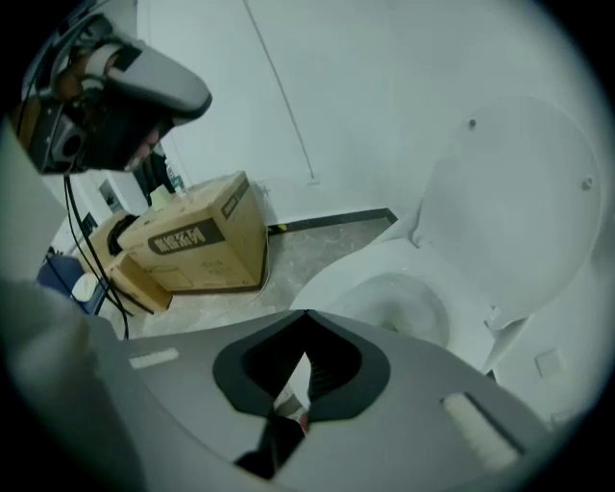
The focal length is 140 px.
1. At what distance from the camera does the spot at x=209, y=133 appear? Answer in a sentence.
The z-distance from the camera to the spot at x=209, y=133 is 64.3cm.
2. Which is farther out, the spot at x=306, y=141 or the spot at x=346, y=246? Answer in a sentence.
Checking the spot at x=306, y=141 against the spot at x=346, y=246, the farther from the camera turns out to be the spot at x=346, y=246.
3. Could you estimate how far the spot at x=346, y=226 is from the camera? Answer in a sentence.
Looking through the camera, the spot at x=346, y=226 is about 110.5cm away.
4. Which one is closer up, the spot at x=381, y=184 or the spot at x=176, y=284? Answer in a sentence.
Of the spot at x=381, y=184 and the spot at x=176, y=284, the one in front from the camera's view is the spot at x=176, y=284.
